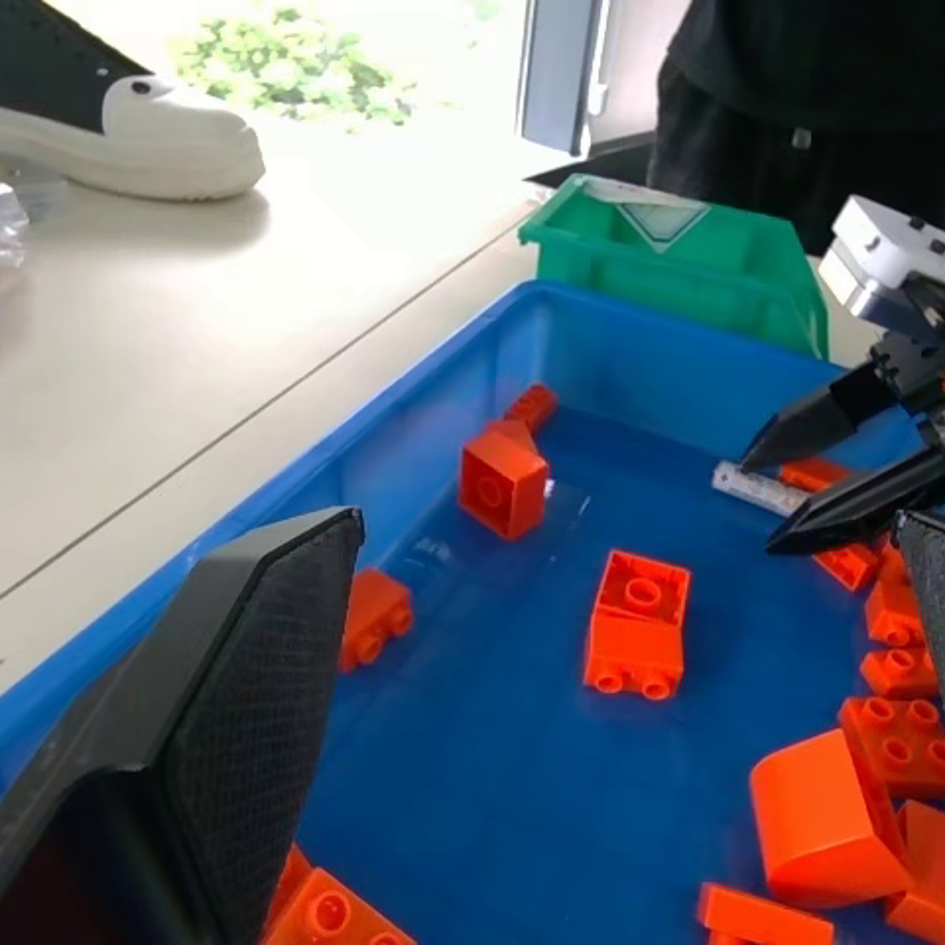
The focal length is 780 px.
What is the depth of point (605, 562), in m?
0.30
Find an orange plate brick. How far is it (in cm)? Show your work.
Position in the image: (831, 851)
Endpoints: (759, 836), (890, 806)
Size in the image = sqrt((890 - 759)**2 + (836 - 806)**2) = 134 px
Physical size ~ 3.4 cm
Distance from the camera = focal length * physical size / size in the image = 780 * 3.4 / 134 = 19.8 cm
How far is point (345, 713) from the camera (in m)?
0.23
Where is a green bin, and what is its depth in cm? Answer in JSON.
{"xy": [719, 274], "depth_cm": 37.0}
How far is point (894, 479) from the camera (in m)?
0.27
